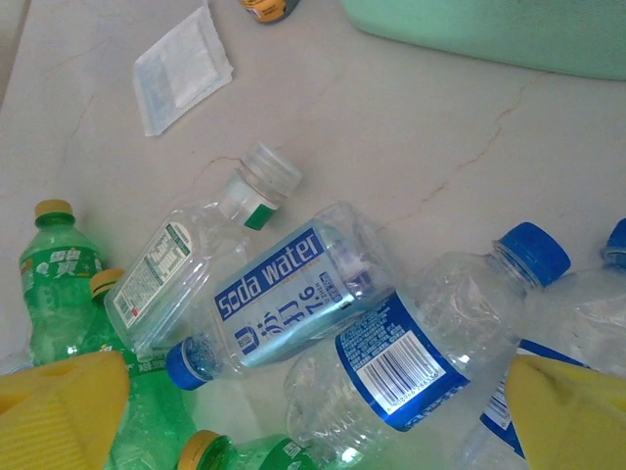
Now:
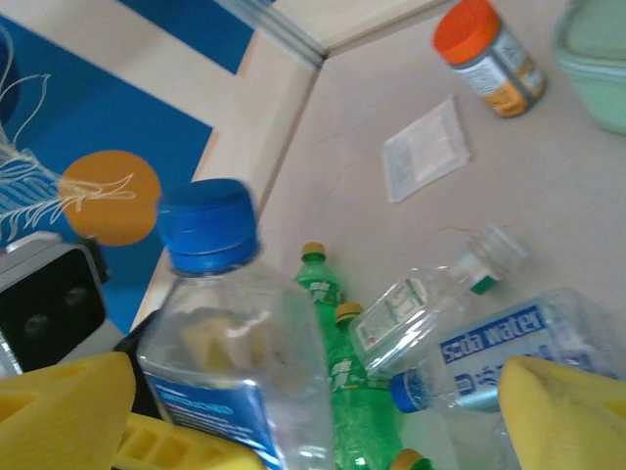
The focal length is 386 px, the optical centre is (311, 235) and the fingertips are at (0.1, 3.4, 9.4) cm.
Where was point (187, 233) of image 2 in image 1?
out of view
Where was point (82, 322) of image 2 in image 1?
out of view
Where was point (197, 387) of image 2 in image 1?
out of view
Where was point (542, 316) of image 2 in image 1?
[319, 239]
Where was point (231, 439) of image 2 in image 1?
out of view
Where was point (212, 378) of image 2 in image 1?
out of view
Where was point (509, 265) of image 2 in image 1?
[283, 189]
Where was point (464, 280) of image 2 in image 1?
[236, 215]
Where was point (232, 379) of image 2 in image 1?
out of view
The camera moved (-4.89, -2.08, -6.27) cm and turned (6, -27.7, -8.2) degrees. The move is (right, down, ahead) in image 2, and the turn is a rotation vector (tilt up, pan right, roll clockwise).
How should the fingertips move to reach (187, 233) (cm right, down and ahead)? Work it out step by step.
Match in image 1: out of view, so can't triangulate
Depth by eye ≈ 10.9 cm
Right of the camera = (x - centre x) * depth / focal length = (187 - 311) * 10.9 / 386 = -3.5 cm
Down from the camera = (y - centre y) * depth / focal length = (233 - 235) * 10.9 / 386 = -0.1 cm
Offset = (right, down, depth) - fingertips = (-3.5, -0.1, 10.9) - (0.1, 3.4, 9.4) = (-3.6, -3.5, 1.5) cm
Between the fingers? no
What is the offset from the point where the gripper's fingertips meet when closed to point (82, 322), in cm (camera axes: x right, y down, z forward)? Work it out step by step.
Match in image 1: out of view, so can't triangulate
Depth by eye ≈ 16.4 cm
Right of the camera = (x - centre x) * depth / focal length = (82 - 311) * 16.4 / 386 = -9.7 cm
Down from the camera = (y - centre y) * depth / focal length = (322 - 235) * 16.4 / 386 = 3.7 cm
Offset = (right, down, depth) - fingertips = (-9.7, 3.7, 16.4) - (0.1, 3.4, 9.4) = (-9.8, 0.3, 7.0) cm
Between the fingers? no
